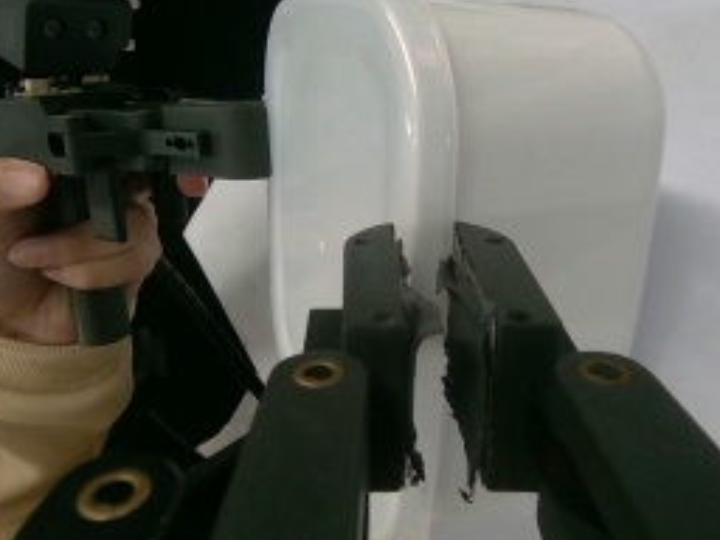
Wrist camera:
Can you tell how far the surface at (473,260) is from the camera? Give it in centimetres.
9.3 centimetres
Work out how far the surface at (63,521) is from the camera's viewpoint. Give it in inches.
2.1 inches
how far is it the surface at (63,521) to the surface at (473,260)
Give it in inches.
2.5 inches
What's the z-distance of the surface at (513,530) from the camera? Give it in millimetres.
178 millimetres
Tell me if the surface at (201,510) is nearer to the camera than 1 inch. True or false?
false
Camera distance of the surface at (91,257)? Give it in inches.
10.7 inches
